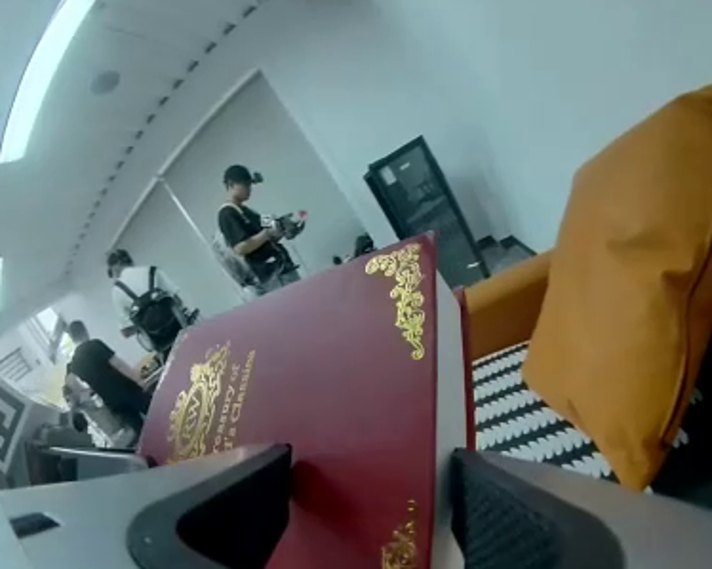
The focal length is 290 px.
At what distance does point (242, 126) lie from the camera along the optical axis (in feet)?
8.500

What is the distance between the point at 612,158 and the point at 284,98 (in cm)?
264.6

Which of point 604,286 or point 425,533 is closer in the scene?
point 425,533

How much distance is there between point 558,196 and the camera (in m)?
0.917

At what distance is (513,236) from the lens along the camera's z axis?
2053mm

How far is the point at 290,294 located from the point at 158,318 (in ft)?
6.736

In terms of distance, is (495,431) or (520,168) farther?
(520,168)

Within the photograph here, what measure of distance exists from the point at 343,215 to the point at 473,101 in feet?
5.379

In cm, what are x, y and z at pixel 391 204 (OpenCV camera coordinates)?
(21.5, -50.2, 176.3)

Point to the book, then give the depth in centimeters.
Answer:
(320, 474), 9.2 centimeters

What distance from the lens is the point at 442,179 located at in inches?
62.20

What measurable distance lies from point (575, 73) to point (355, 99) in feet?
6.721

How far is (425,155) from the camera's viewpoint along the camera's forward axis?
1562 millimetres

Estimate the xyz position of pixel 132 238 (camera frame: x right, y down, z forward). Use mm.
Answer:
(-2985, -656, 3355)

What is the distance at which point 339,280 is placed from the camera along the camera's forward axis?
125 millimetres

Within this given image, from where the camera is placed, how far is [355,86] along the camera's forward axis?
211.6cm

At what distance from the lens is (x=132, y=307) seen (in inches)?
64.71

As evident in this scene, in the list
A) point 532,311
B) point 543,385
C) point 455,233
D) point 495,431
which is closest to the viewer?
point 543,385
